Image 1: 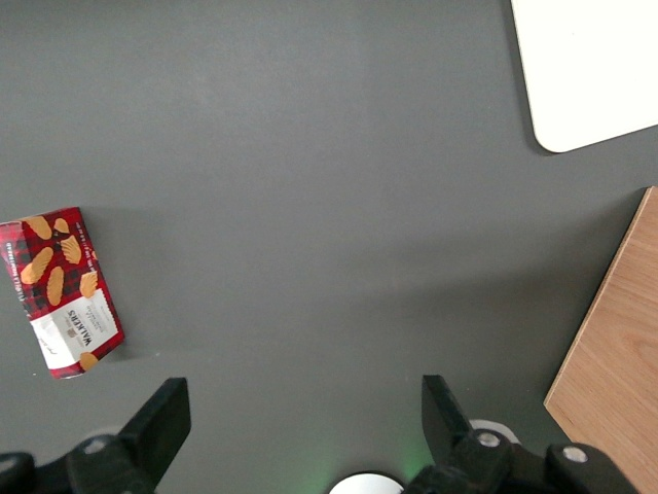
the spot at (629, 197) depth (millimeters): 531
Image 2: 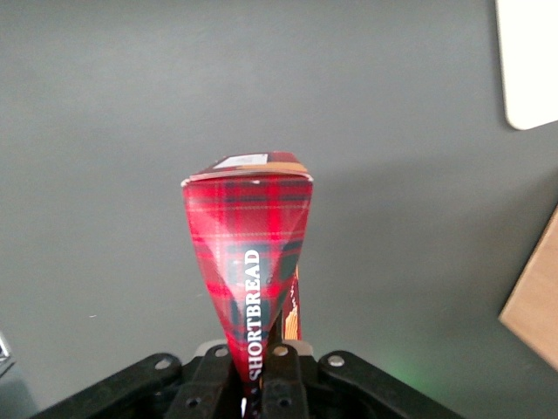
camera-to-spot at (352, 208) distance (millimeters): 607
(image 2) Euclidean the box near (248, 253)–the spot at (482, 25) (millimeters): 604
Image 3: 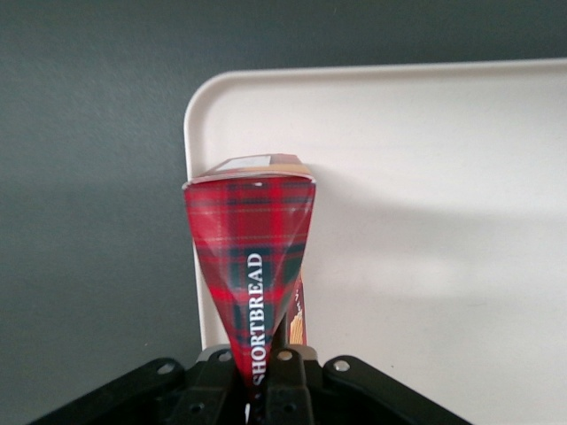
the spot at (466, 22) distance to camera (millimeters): 214
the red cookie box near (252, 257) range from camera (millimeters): 119
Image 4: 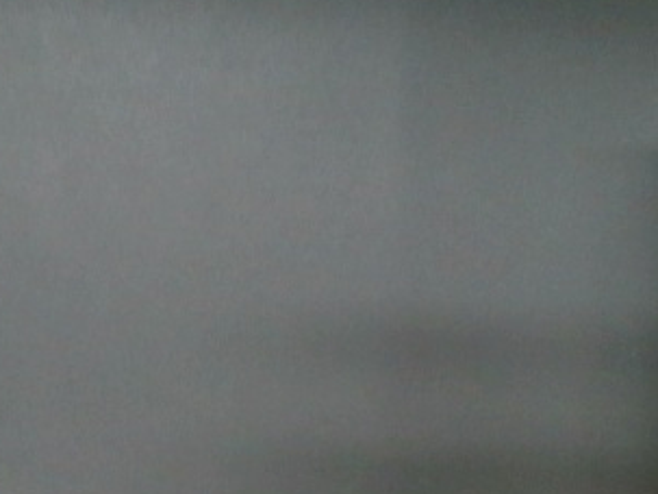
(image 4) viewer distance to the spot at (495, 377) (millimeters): 531
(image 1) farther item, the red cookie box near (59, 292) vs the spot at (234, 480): spot at (234, 480)
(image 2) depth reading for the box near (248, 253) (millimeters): 118
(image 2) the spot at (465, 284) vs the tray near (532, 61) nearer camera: tray near (532, 61)
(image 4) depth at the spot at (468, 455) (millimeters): 536
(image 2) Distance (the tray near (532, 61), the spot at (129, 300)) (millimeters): 811
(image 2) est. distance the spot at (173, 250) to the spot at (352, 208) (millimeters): 334
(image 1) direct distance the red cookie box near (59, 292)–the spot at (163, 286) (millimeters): 129
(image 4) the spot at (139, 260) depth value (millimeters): 517
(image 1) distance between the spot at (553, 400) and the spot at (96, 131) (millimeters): 750
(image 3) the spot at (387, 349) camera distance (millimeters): 245
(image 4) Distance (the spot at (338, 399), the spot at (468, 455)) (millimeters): 90
